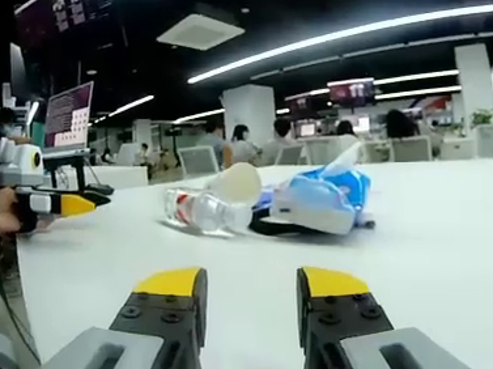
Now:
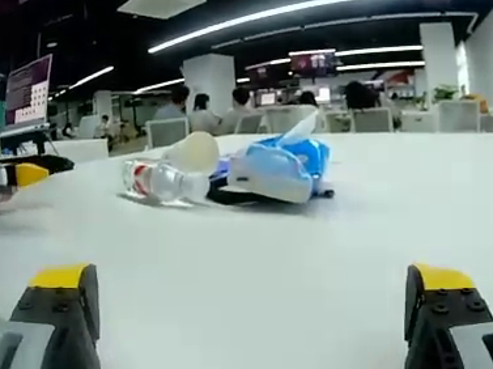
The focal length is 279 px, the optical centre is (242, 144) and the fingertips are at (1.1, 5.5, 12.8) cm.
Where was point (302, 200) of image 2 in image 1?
[344, 231]
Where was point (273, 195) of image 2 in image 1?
[315, 226]
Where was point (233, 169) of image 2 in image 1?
[276, 200]
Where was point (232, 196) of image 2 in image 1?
[274, 227]
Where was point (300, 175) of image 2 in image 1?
[342, 207]
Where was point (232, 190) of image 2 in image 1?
[274, 221]
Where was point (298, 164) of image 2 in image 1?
[340, 195]
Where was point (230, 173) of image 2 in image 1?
[273, 204]
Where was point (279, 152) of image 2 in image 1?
[321, 184]
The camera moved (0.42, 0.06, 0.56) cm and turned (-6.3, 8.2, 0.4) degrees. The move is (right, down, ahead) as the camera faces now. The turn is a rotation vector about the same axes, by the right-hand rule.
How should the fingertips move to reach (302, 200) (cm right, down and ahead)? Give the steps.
Same point in image 1: (344, 231)
Lens distortion: too large to triangulate
Estimated depth ≈ 29.9 cm
Right of the camera ≈ 6.6 cm
Down from the camera ≈ 6.2 cm
From the fingertips = (right, down, depth) - fingertips = (6.6, 6.2, 29.9) - (1.1, 5.5, 12.8) = (5.5, 0.7, 17.1) cm
Between the fingers? no
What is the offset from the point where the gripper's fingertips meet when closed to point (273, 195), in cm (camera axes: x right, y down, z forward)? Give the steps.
Same point in image 1: (315, 226)
Lens distortion: small
Without the rotation = (315, 226) rotated by (6.3, -8.2, -0.4) degrees = (273, 192)
Parallax in y = 192 - 195 = -3 px, too small to triangulate
Estimated depth ≈ 31.1 cm
Right of the camera = (x - centre x) · depth / focal length = (273 - 242) · 31.1 / 279 = 3.5 cm
Down from the camera = (y - centre y) · depth / focal length = (195 - 144) · 31.1 / 279 = 5.7 cm
From the fingertips = (right, down, depth) - fingertips = (3.5, 5.7, 31.1) - (1.1, 5.5, 12.8) = (2.4, 0.2, 18.3) cm
Between the fingers? no
